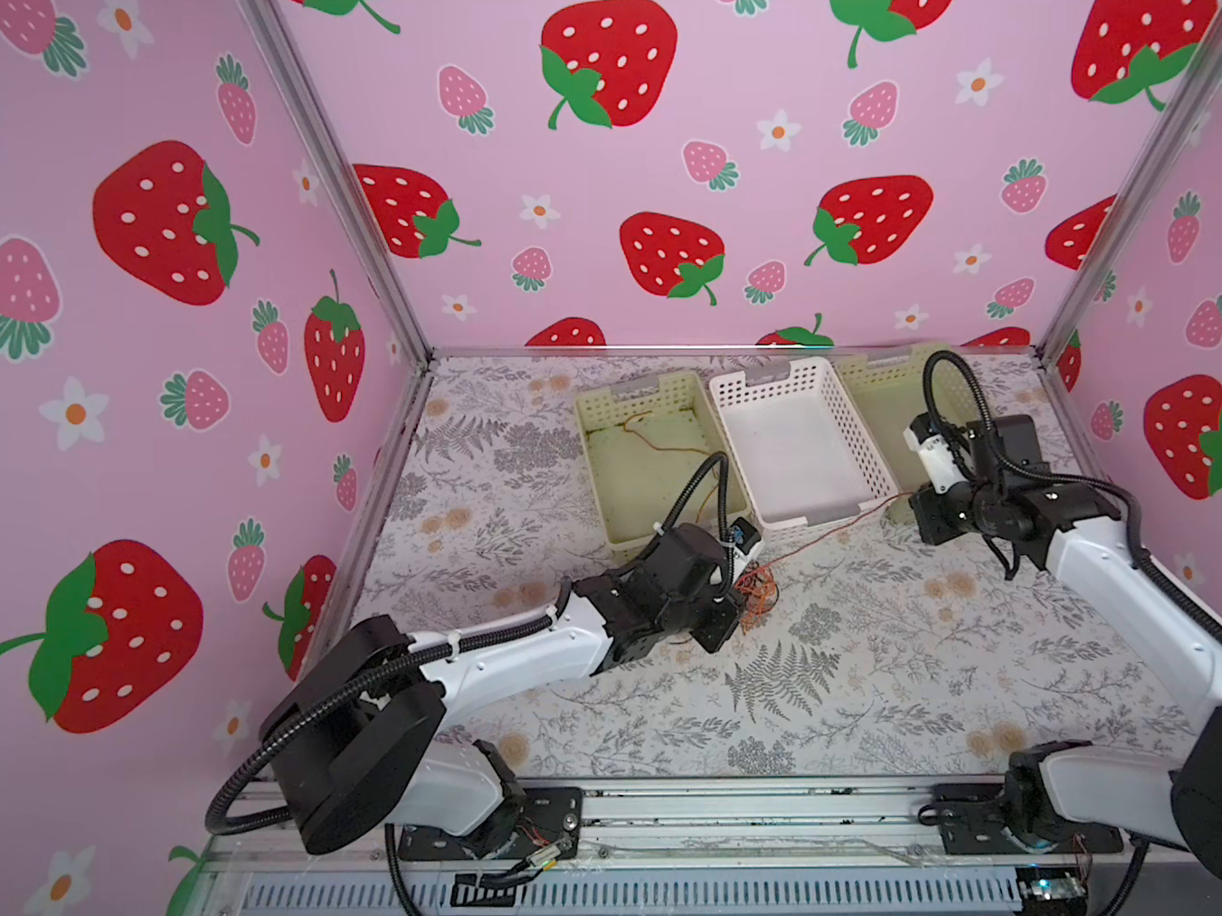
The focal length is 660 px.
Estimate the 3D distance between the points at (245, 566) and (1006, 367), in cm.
122.3
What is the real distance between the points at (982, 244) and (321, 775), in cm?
111.7
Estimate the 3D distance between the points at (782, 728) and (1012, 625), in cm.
35.1
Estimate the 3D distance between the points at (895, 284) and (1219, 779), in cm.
88.0
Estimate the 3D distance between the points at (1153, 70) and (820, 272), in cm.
52.4
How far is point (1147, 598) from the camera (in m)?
0.503
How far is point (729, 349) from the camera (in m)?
1.251
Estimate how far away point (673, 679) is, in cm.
86.4
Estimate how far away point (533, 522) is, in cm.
101.0
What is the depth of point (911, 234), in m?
1.090
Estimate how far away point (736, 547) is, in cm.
74.2
